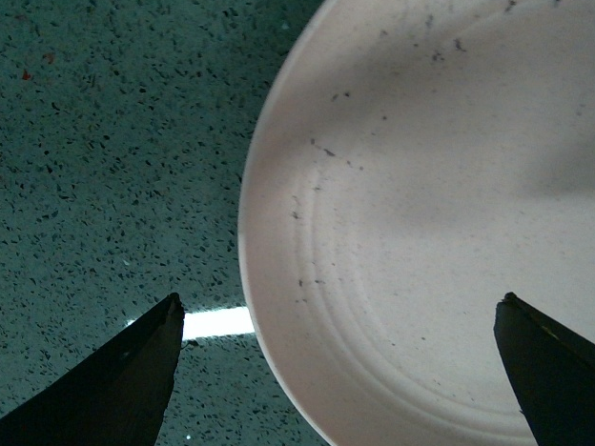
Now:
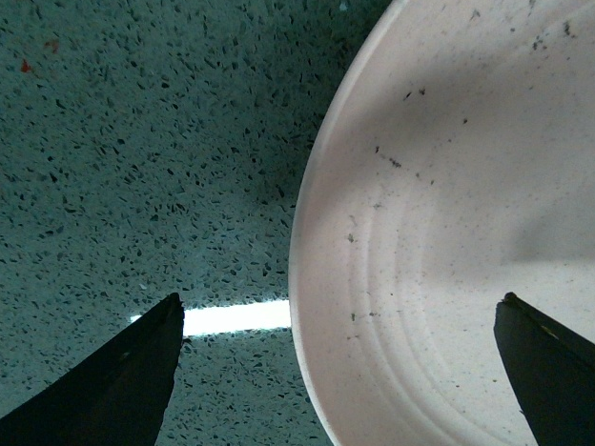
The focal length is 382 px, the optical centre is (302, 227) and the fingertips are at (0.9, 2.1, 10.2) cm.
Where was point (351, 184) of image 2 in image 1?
[292, 170]
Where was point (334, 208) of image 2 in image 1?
[278, 189]
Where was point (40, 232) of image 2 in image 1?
[37, 216]
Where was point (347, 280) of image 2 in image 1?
[293, 251]
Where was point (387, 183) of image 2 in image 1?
[324, 169]
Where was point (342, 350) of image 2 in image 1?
[291, 311]
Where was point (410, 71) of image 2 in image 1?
[335, 77]
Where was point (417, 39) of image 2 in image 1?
[337, 53]
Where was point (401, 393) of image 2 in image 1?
[346, 351]
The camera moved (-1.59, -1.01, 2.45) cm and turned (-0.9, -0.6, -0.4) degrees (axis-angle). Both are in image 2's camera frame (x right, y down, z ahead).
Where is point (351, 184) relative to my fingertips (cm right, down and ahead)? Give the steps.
Match in image 1: (292, 170)
Lens distortion: small
With the camera's turn undone = (292, 170) rotated by (0.9, 0.6, 0.4) degrees = (296, 164)
Parallax in x = 296 − 351 = -55 px
Pixels from centre = 296 − 302 = -6 px
Depth = (focal length × move right − pixels from centre × move ahead) / parallax = (382 × (-1.59) − (-6) × 2.45) / (-55) = (-607.38 − (-14.7)) / (-55) = -592.68 / (-55) = 10.8 cm
Right of the camera = (x − centre x) × depth / focal length = (351 − 302) × 10.8 / 382 = 1.4 cm
Down from the camera = (y − centre y) × depth / focal length = (184 − 227) × 10.8 / 382 = -1.2 cm
Offset = (right, down, depth) − fingertips = (1.4, -1.2, 10.8) − (0.9, 2.1, 10.2) = (0.5, -3.3, 0.6) cm
Would closing now pinch that exact spot? no
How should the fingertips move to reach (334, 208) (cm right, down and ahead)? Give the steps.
Match in image 1: (278, 189)
Lens distortion: small
With the camera's turn undone = (278, 189) rotated by (0.9, 0.6, 0.4) degrees = (282, 183)
Parallax in x = 282 − 334 = -52 px
Pixels from centre = 282 − 302 = -20 px
Depth = (focal length × move right − pixels from centre × move ahead) / parallax = (382 × (-1.59) − (-20) × 2.45) / (-52) = (-607.38 − (-49)) / (-52) = -558.38 / (-52) = 10.7 cm
Right of the camera = (x − centre x) × depth / focal length = (334 − 302) × 10.7 / 382 = 0.9 cm
Down from the camera = (y − centre y) × depth / focal length = (208 − 227) × 10.7 / 382 = -0.5 cm
Offset = (right, down, depth) − fingertips = (0.9, -0.5, 10.7) − (0.9, 2.1, 10.2) = (0.0, -2.6, 0.5) cm
Would closing now pinch that exact spot? no
